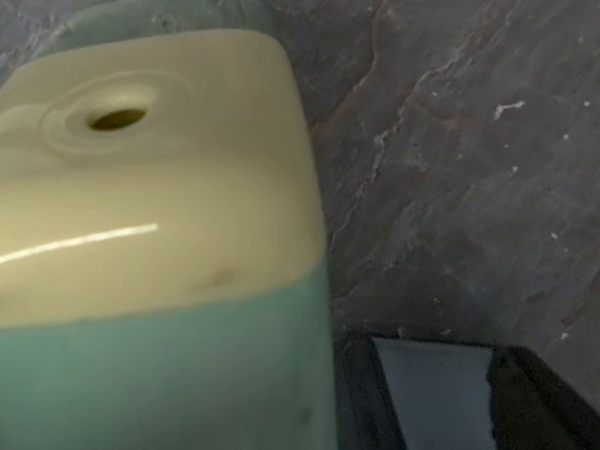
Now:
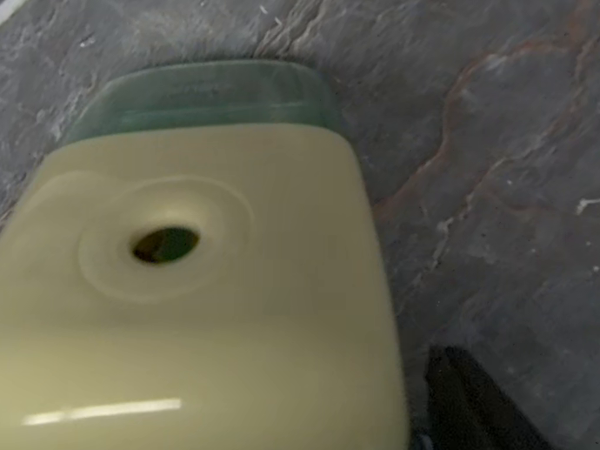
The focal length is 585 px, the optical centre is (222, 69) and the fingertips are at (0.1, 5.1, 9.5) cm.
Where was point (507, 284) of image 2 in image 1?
[439, 189]
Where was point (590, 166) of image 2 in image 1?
[504, 74]
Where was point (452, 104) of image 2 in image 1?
[380, 24]
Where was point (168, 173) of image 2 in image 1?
[119, 70]
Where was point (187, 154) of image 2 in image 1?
[135, 56]
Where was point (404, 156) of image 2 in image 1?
[341, 75]
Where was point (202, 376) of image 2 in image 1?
[151, 198]
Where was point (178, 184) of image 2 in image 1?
[128, 77]
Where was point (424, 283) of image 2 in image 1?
[366, 194]
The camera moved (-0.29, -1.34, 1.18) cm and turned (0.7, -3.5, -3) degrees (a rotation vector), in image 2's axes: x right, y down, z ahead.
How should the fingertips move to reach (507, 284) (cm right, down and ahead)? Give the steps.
Match in image 1: (439, 189)
Lens distortion: small, but non-square pixels can throw off triangulation
Depth by eye ≈ 14.5 cm
Right of the camera ≈ 7.1 cm
Down from the camera ≈ 5.0 cm
From the fingertips = (right, down, depth) - fingertips = (7.1, 5.0, 14.5) - (0.1, 5.1, 9.5) = (7.0, -0.1, 5.0) cm
Between the fingers? no
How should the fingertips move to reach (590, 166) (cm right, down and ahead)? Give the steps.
Match in image 1: (504, 74)
Lens distortion: small, but non-square pixels can throw off triangulation
Depth by eye ≈ 13.2 cm
Right of the camera = (x - centre x) × depth / focal length = (590 - 222) × 13.2 / 585 = 8.3 cm
Down from the camera = (y - centre y) × depth / focal length = (166 - 69) × 13.2 / 585 = 2.2 cm
From the fingertips = (right, down, depth) - fingertips = (8.3, 2.2, 13.2) - (0.1, 5.1, 9.5) = (8.2, -2.9, 3.7) cm
Between the fingers? no
